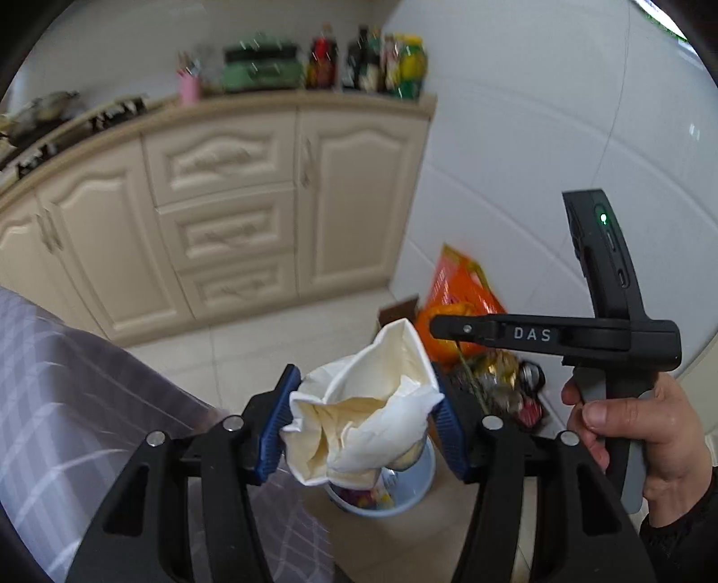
depth to the surface at column 427, row 463 (centimetres): 52.0
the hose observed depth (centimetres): Hose not found
the light blue trash bin z distance from camera (centimetres): 49.4
crumpled white tissue position in the image: column 364, row 417
